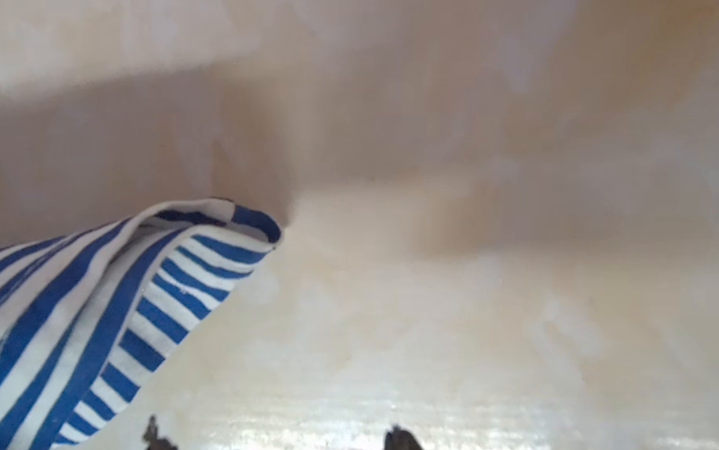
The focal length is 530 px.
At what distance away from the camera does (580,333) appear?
13.2 centimetres

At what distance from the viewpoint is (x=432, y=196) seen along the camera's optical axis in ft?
0.424

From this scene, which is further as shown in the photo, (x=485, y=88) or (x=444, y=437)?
(x=444, y=437)

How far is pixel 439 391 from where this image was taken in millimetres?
141

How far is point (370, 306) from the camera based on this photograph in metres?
0.139

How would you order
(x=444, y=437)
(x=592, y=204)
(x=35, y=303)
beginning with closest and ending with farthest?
(x=35, y=303) → (x=592, y=204) → (x=444, y=437)

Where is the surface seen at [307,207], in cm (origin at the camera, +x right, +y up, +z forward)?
(-1.4, 0.5, 13.5)

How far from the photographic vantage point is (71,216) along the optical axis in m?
0.148

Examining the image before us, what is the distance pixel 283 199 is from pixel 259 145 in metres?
0.014

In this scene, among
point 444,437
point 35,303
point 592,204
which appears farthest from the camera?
point 444,437

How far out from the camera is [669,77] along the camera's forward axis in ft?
0.379

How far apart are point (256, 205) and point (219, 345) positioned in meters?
0.040

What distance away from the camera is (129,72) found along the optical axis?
0.134 meters

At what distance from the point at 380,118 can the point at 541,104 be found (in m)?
0.035

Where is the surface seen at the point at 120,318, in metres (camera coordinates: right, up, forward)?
(-0.051, -0.018, 0.109)

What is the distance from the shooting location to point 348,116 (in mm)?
128

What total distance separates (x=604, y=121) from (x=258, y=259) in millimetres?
85

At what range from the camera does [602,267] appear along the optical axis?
0.418 ft

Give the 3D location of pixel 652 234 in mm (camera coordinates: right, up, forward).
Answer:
(61, -1, 124)

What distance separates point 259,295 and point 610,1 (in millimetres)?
103

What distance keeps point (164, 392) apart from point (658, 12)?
0.152 metres

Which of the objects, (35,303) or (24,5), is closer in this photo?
(35,303)

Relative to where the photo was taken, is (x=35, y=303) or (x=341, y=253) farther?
(x=341, y=253)
